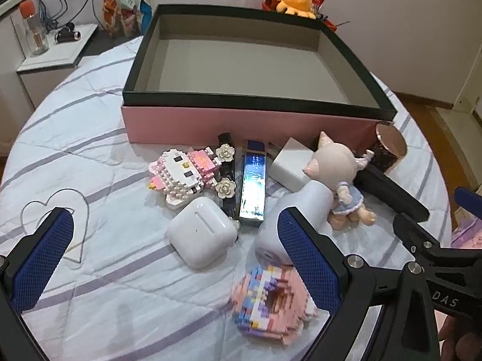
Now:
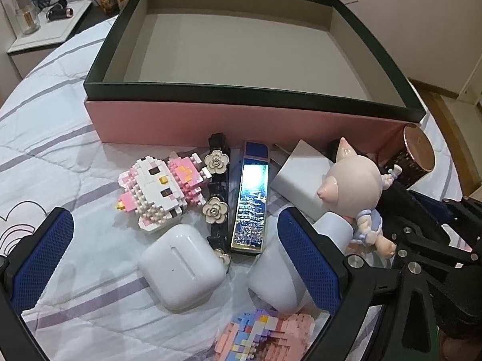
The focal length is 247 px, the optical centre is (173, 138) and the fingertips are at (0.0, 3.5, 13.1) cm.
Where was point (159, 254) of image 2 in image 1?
[184, 220]
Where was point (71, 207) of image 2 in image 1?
[106, 192]
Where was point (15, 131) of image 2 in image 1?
[51, 133]
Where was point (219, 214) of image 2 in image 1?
[229, 190]
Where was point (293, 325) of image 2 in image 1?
[294, 274]
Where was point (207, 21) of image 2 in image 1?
[212, 46]
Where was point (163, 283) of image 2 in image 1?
[187, 245]
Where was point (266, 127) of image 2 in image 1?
[263, 128]
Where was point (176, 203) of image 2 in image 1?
[196, 181]
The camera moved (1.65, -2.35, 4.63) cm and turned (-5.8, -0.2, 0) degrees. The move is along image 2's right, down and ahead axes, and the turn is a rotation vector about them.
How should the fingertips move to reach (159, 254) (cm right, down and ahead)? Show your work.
Match in image 1: (184, 220)
Lens distortion: too large to triangulate
Depth by eye ≈ 12.4 cm
Right of the camera ≈ -0.7 cm
Down from the camera ≈ 6.4 cm
From the fingertips = (right, down, depth) - fingertips = (-0.7, 6.4, 12.4) - (0.0, 3.5, 13.1) = (-0.7, 2.9, -0.7) cm
Is that point where the fingertips would close? no
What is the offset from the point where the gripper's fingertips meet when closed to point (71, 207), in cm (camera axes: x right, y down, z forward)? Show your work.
Match in image 1: (106, 192)
Lens distortion: too large to triangulate
Depth by eye ≈ 15.8 cm
Right of the camera ≈ -7.2 cm
Down from the camera ≈ 4.9 cm
From the fingertips = (right, down, depth) - fingertips = (-7.2, 4.9, 15.8) - (0.0, 3.5, 13.1) = (-7.2, 1.4, 2.7) cm
Is that point where the fingertips would close? no
